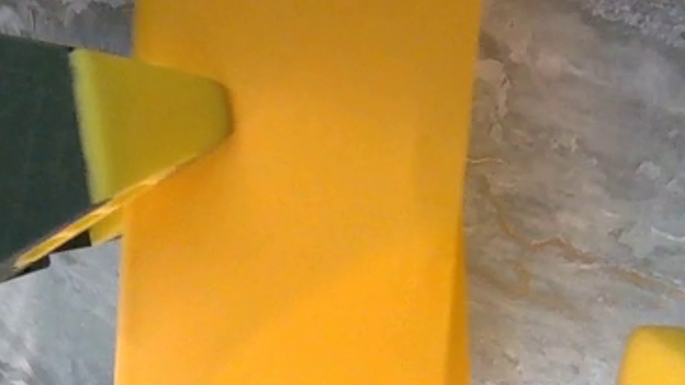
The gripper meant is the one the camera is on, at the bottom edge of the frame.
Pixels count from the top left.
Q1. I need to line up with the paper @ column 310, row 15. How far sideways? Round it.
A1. My estimate is 1 cm right.

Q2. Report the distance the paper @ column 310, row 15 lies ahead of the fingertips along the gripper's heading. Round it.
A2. Approx. 10 cm.

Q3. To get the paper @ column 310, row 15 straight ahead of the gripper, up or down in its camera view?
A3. Up.

